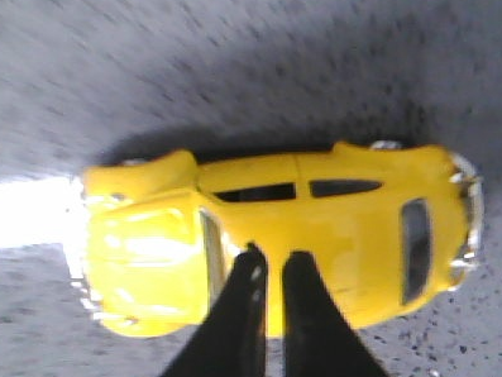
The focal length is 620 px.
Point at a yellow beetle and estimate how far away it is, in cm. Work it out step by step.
Pixel: (385, 213)
Opposite edges: (68, 252), (481, 229)
Apparent size = √((481 − 68)² + (252 − 229)²) = 414 px
Physical size ≈ 11.1 cm
Distance from the camera = focal length × physical size / apparent size = 620 × 11.1 / 414 = 16.6 cm
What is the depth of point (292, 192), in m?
0.16
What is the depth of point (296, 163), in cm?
16.5
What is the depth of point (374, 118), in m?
0.19
